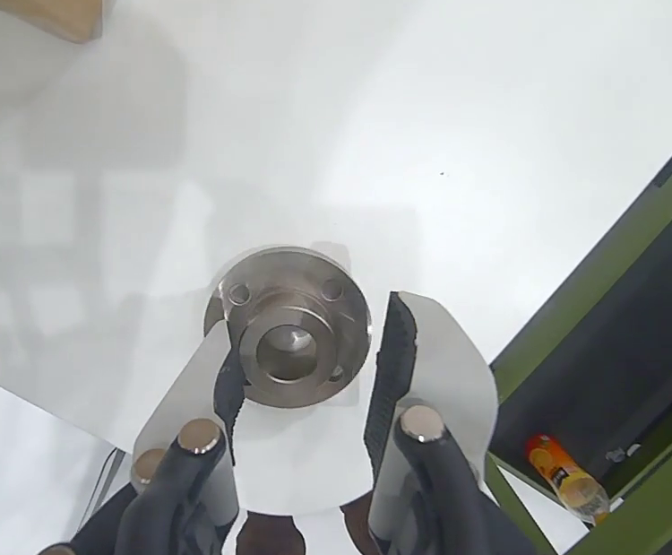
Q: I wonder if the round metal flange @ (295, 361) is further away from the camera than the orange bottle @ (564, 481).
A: no
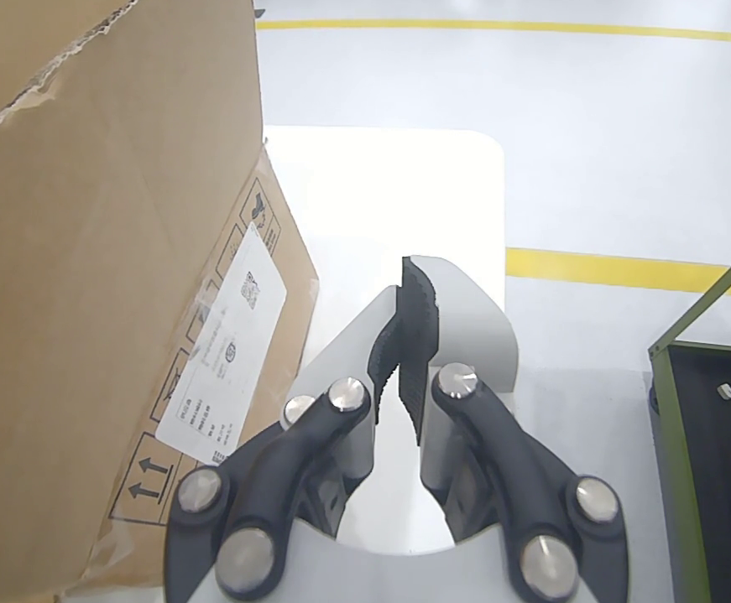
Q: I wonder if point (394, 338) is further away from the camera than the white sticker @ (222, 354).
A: no
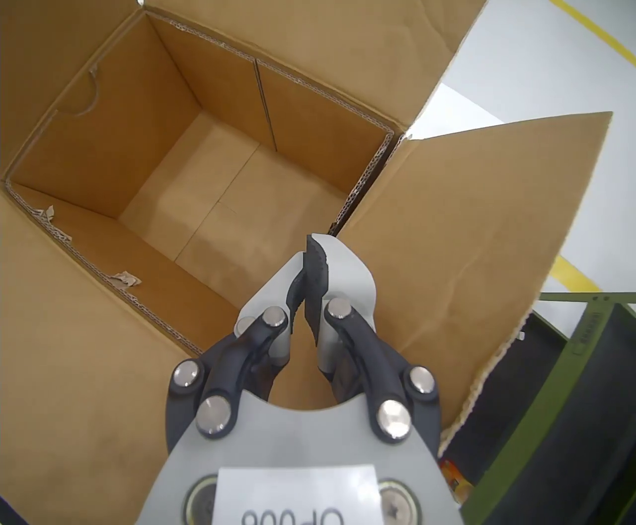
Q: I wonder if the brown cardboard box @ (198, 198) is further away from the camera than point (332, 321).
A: yes
